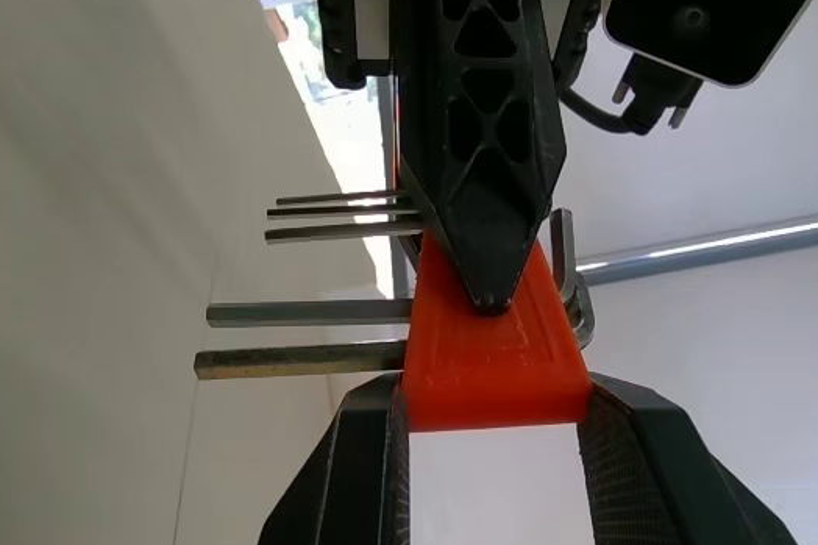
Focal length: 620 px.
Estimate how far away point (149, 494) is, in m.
0.320
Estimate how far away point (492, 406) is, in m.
0.088
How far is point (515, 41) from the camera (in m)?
0.101
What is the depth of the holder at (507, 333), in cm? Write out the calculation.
True size ≈ 2.5 cm
Edges: (409, 333), (573, 333)
Apparent size = 573 − 409 = 164 px
Distance = focal length × true size ÷ apparent size = 620 × 2.5 ÷ 164 = 9.5 cm
